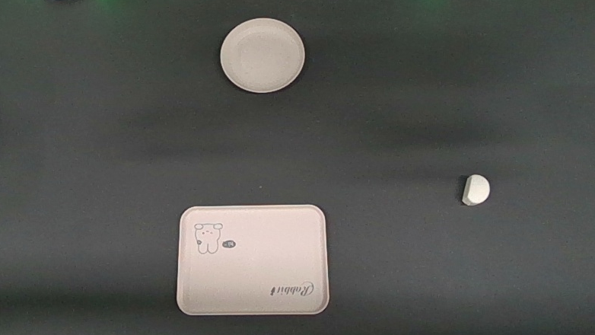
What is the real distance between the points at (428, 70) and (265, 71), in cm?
37.8
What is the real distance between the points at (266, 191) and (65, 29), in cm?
65.1
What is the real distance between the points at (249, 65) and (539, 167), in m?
0.67
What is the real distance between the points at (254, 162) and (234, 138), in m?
0.07
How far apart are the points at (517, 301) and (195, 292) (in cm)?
63.3
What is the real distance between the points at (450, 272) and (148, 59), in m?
0.82
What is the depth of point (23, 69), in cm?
119.9
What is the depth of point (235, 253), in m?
1.03
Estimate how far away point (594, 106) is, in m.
1.10
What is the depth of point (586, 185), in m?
1.04
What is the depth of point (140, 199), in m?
1.07
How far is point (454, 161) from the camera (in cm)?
107.2
